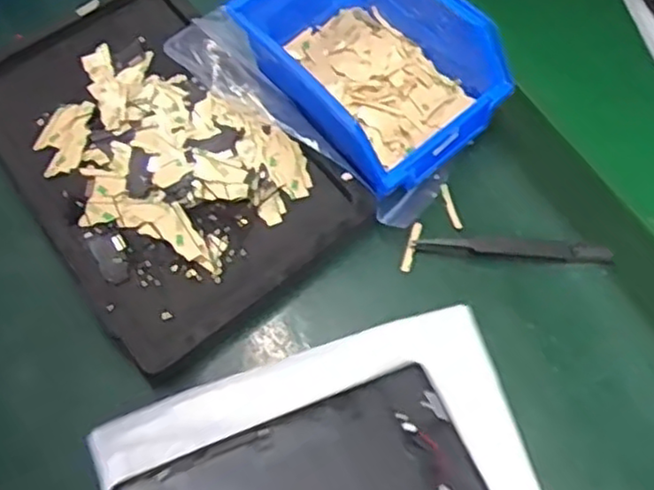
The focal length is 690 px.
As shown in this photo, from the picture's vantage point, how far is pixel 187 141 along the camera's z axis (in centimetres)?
43.0

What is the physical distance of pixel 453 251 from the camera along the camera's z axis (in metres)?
0.402

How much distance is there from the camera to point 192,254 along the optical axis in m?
0.397

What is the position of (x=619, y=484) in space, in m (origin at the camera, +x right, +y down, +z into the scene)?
(0.142, 0.115, 0.350)

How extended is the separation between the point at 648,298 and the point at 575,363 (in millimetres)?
63

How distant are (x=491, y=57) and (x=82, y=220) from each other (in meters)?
0.265

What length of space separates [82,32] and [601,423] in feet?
1.382

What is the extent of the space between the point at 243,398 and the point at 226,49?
9.50 inches

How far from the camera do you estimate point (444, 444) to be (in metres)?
0.341

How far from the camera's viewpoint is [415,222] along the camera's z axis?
16.11 inches

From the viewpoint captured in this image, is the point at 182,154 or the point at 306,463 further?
the point at 182,154

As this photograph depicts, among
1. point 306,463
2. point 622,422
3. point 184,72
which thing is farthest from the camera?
point 184,72

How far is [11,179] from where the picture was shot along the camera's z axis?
0.440 m

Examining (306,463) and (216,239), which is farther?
(216,239)

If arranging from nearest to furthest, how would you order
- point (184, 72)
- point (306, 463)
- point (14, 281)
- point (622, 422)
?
point (306, 463) < point (622, 422) < point (14, 281) < point (184, 72)

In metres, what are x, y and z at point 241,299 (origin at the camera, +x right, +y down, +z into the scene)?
(-0.046, 0.028, 0.375)

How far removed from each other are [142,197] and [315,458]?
185 millimetres

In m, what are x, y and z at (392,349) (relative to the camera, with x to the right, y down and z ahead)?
(0.033, 0.053, 0.361)

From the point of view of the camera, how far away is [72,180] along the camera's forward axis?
427mm

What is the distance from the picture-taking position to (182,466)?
0.317 meters

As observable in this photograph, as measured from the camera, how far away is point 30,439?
0.379 metres

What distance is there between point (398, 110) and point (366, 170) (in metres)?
0.068
